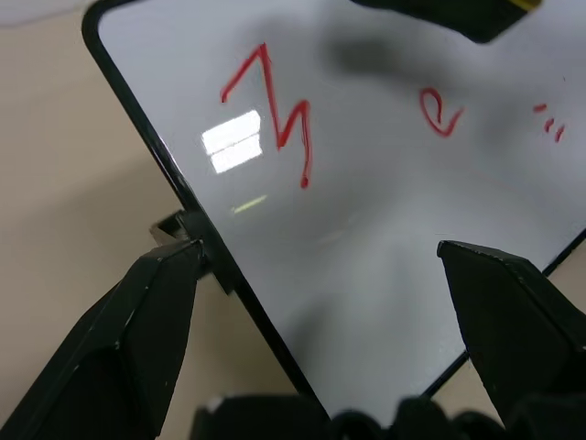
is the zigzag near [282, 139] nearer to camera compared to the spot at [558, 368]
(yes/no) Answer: No
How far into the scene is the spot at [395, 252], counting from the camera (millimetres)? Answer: 151
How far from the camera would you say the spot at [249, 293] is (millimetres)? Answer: 130
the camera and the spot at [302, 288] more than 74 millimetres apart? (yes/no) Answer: Yes
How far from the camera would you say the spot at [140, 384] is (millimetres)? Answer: 64
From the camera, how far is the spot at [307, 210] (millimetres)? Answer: 142
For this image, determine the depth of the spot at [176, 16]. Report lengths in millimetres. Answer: 130
